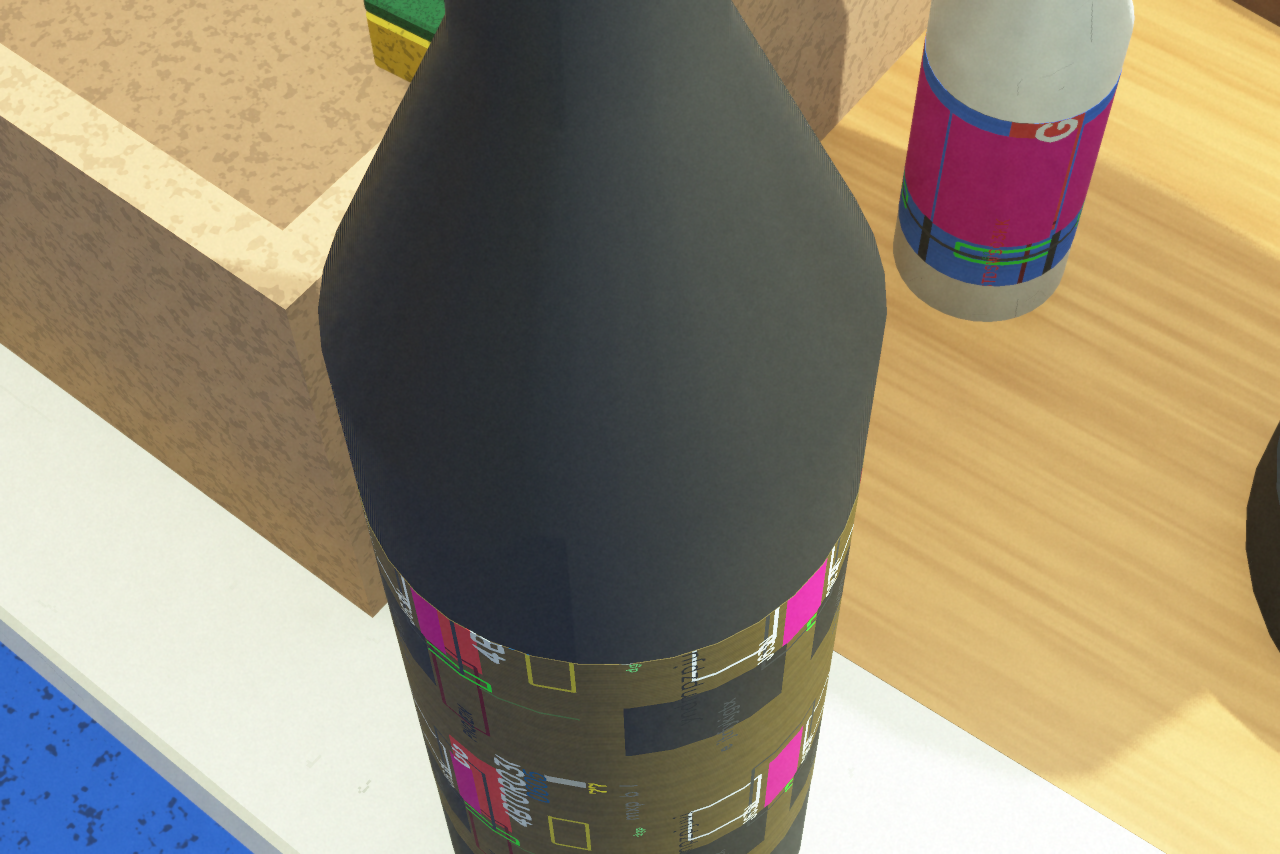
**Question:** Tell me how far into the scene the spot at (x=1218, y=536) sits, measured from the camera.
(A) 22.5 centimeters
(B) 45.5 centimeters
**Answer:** B

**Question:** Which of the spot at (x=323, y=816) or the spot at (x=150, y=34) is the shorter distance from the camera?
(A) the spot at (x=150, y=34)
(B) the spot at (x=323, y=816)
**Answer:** B

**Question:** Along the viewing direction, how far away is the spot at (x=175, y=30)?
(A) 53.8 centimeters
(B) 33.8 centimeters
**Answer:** A

